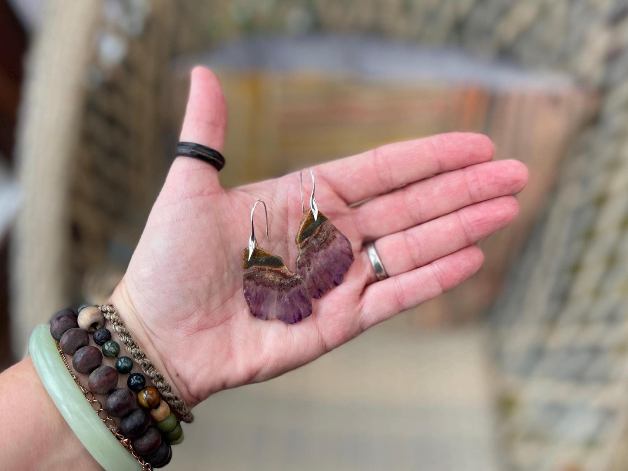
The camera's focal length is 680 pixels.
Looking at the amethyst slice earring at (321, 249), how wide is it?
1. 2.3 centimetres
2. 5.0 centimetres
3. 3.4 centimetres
1
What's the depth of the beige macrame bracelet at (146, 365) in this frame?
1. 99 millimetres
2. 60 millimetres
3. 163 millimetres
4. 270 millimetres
4
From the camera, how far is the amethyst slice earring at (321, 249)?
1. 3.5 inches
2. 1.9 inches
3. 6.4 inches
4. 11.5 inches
4
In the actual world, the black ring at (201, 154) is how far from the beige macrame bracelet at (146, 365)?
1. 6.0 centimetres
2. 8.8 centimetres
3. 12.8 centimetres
2
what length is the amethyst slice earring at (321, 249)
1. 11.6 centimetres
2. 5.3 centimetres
2
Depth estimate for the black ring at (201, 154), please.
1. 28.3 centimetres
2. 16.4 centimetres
1
